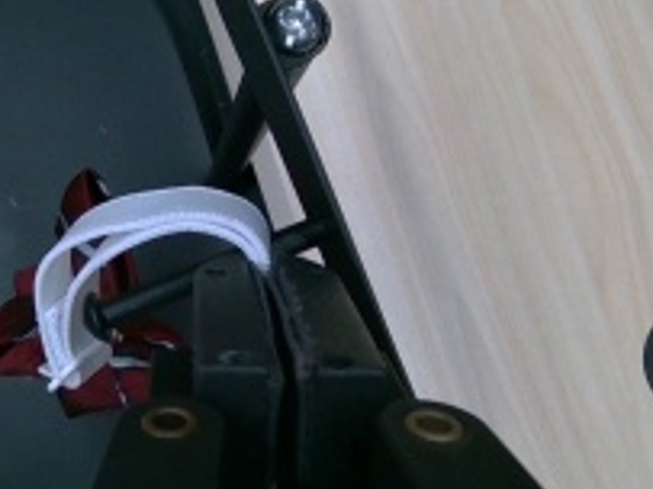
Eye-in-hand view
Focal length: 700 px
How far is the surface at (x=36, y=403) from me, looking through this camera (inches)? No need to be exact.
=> about 11 inches
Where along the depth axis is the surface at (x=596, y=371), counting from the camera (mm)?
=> about 330 millimeters
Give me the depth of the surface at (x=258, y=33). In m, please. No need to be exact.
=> about 0.11 meters
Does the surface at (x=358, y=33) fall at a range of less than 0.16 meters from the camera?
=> no
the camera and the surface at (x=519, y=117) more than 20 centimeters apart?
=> yes
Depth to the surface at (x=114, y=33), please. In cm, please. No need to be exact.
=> about 29 centimeters
